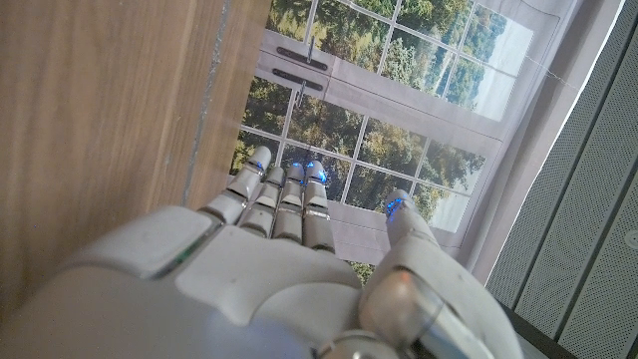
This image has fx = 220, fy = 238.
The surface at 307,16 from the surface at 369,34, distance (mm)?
They're about 154 millimeters apart.
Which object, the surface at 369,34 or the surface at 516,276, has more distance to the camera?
My answer is the surface at 516,276.
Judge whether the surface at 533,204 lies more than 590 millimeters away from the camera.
Yes.
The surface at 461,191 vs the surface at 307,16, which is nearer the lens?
The closer one is the surface at 307,16.
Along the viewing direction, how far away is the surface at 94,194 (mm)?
It's 148 millimeters away.
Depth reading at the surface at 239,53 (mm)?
It's roughly 371 millimeters from the lens.
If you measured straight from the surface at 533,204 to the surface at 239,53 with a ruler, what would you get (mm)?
Close to 1530 millimeters.
